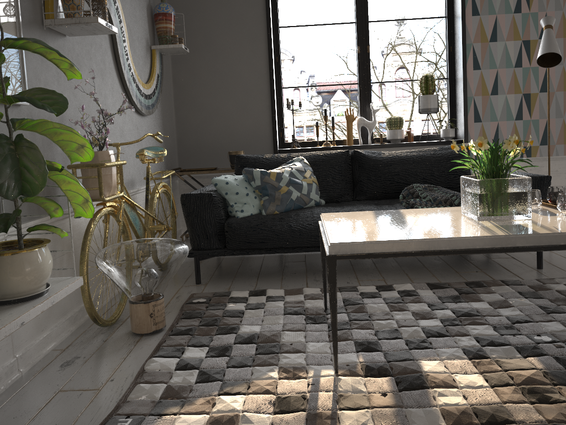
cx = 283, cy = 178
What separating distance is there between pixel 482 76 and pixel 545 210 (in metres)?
2.70

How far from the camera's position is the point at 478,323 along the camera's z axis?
7.21ft

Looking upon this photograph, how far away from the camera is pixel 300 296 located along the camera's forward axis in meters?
2.70

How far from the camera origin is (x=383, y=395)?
1631 millimetres

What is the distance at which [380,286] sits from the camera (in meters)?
2.81

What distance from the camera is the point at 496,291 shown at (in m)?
2.63

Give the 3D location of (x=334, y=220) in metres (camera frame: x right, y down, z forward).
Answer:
(0.23, 0.19, 2.22)

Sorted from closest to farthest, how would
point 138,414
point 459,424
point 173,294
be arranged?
point 459,424, point 138,414, point 173,294

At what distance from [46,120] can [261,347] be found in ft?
4.03

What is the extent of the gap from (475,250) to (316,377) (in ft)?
2.39

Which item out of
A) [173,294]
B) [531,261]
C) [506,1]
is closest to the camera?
[173,294]

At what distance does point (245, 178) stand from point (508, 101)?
2.77 m

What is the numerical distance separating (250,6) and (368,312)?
322cm

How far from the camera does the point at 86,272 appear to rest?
85.9 inches

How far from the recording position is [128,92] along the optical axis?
3.38 meters

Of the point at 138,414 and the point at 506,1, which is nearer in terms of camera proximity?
the point at 138,414

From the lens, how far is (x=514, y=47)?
4.53 metres

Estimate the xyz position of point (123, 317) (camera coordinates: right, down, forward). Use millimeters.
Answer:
(-840, 728, 2576)

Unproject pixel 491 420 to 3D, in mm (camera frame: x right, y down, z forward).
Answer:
(619, 717, 1451)

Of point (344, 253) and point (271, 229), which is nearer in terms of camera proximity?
point (344, 253)

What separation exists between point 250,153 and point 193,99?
0.74m

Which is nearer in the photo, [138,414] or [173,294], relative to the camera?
[138,414]

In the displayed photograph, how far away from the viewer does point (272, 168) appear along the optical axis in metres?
3.57
